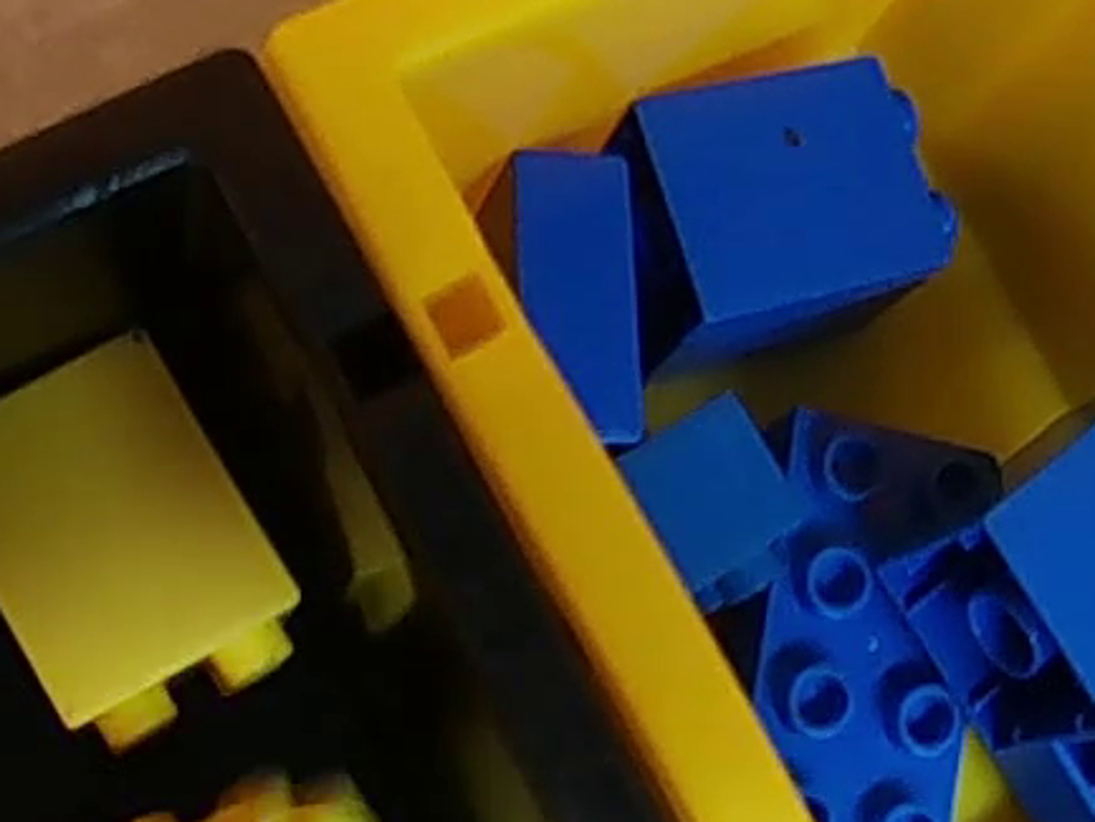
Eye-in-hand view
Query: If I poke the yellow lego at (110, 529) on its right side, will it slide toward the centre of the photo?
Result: No
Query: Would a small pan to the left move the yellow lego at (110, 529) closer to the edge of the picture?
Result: No
